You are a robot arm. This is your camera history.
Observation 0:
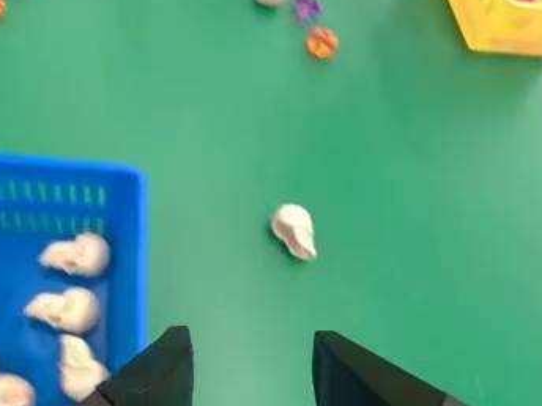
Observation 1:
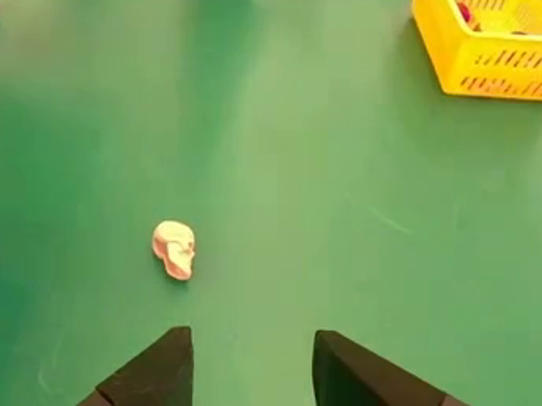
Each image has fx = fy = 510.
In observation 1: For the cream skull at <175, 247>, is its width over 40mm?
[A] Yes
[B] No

B

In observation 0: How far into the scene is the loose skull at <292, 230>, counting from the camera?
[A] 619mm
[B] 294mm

B

